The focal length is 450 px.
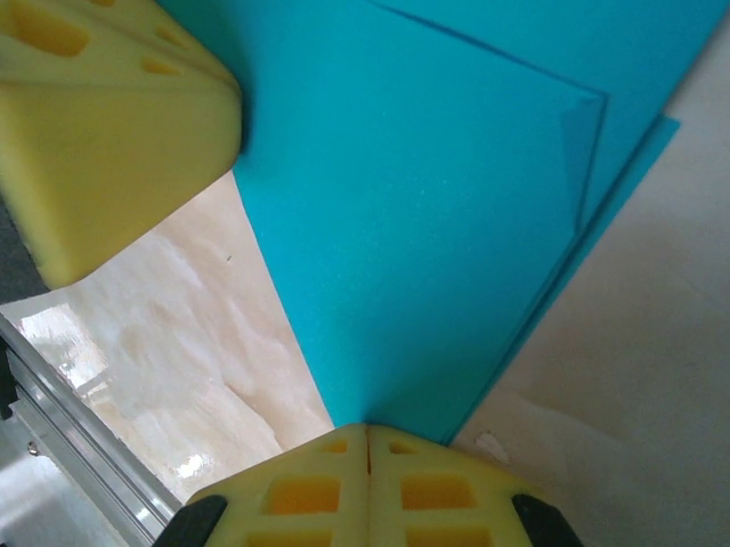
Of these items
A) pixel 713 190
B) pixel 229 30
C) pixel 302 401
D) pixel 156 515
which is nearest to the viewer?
pixel 713 190

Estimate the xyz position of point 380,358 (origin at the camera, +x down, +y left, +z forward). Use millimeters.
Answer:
(15, -3, 83)

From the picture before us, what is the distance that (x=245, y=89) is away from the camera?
0.078 m

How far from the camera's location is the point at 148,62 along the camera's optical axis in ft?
0.218

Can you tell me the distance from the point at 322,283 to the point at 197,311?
1.84 inches

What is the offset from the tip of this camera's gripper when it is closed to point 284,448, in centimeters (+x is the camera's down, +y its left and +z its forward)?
(0.8, 2.1, 2.1)

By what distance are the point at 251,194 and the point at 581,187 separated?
6.0 cm

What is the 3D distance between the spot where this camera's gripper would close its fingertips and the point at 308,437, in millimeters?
20

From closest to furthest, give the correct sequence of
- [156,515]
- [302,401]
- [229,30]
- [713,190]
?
[713,190], [229,30], [302,401], [156,515]

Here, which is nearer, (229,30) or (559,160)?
(559,160)

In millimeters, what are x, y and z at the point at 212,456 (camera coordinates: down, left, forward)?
(56, 48, 140)

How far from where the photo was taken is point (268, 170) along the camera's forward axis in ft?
0.273

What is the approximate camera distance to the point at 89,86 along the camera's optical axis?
5.5cm

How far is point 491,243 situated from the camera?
0.064 metres

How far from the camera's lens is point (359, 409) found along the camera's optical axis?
0.091 meters

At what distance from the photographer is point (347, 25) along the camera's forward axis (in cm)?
6.4

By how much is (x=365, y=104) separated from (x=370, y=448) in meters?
0.057

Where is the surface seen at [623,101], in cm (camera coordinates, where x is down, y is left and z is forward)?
(-1.9, -2.8, 4.9)

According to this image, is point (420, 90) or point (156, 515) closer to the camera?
point (420, 90)

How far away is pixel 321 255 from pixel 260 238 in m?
0.016

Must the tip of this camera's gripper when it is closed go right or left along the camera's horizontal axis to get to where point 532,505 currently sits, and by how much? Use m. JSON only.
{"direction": "right", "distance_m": 0.022}

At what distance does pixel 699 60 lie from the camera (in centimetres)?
4.5

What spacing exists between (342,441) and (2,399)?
28.1cm

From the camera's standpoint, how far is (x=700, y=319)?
52mm

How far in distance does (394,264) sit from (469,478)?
0.035m

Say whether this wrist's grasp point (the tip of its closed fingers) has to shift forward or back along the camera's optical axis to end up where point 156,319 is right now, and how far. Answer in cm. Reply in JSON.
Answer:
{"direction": "forward", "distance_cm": 3.7}

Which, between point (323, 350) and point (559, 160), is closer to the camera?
point (559, 160)
